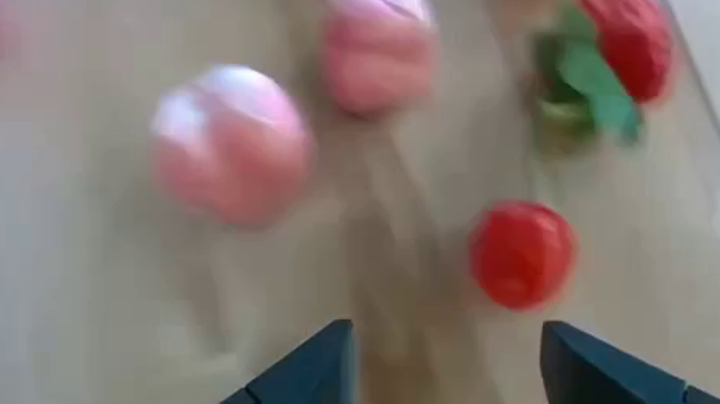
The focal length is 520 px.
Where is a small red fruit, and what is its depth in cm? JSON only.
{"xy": [521, 254], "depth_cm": 11.7}
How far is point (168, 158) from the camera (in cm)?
10.7
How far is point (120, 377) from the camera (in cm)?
12.0
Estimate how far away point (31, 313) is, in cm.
11.9
